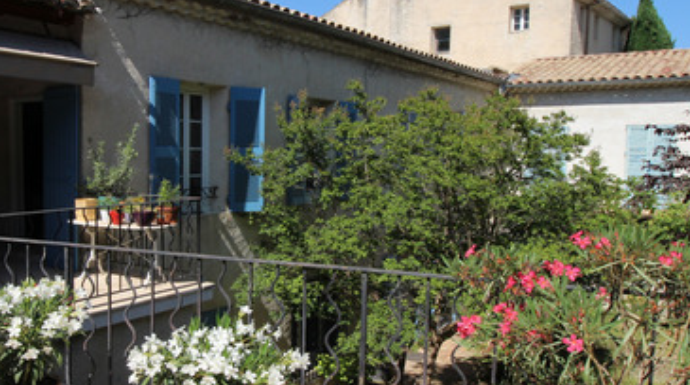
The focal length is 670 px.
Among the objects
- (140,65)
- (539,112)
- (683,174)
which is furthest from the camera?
(539,112)

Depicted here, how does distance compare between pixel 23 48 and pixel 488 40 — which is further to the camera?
pixel 488 40

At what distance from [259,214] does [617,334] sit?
6.82m

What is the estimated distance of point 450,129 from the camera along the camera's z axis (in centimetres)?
837

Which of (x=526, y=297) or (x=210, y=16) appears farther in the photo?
(x=210, y=16)

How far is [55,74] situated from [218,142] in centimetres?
278

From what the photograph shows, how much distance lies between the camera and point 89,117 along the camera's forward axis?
6.78 m

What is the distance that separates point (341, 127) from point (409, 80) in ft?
17.4

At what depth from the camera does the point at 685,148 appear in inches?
637

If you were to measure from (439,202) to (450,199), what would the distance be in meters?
0.14

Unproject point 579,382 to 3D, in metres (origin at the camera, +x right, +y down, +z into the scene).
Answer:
(1.02, 0.84, 3.13)

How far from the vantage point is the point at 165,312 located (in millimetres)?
6630

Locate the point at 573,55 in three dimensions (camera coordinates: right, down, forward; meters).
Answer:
(6.05, -3.70, 19.09)

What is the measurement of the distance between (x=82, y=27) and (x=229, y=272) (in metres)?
3.83

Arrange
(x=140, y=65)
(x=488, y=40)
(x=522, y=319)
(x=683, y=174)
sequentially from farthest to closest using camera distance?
(x=488, y=40), (x=683, y=174), (x=140, y=65), (x=522, y=319)

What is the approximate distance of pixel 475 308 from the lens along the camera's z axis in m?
3.51

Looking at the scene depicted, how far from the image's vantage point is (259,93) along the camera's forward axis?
901cm

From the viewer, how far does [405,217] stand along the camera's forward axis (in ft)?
26.9

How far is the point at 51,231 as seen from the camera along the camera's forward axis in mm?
7154

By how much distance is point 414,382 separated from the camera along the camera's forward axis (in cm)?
974

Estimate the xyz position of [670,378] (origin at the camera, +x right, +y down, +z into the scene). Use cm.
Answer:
(120, 70, 270)

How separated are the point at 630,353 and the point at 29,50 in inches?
222
